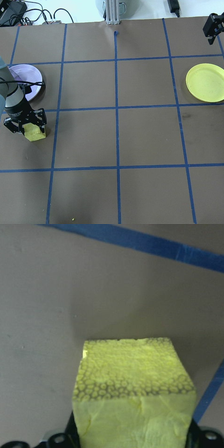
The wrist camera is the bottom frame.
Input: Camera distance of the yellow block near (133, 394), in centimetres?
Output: 10.5 centimetres
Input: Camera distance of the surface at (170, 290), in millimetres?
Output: 137 millimetres
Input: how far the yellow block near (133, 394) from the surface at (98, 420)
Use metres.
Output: 0.024 metres
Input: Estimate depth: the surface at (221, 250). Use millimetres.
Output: 127 millimetres
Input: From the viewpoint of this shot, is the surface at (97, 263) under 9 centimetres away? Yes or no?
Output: no
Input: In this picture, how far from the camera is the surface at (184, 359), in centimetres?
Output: 16.2 centimetres
